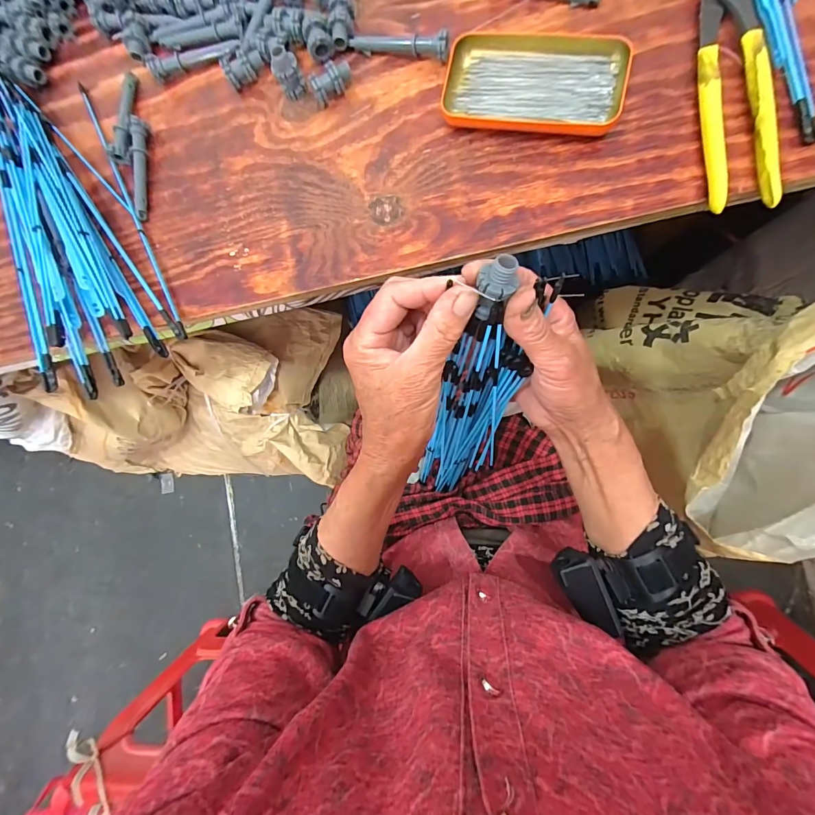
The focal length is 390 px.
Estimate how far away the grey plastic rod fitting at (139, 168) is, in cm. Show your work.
Opposite edges: (140, 118), (140, 220)
True span ≈ 10.0 cm
Apparent span = 220 − 118 = 102 px
Distance from the camera = focal length × true span / apparent span = 390 × 10.0 / 102 = 38.2 cm
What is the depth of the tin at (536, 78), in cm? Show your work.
Opposite edges: (443, 82), (626, 88)
True span ≈ 15.2 cm
Apparent span = √((626 − 443)² + (88 − 82)²) = 183 px
Distance from the camera = focal length × true span / apparent span = 390 × 15.2 / 183 = 32.4 cm
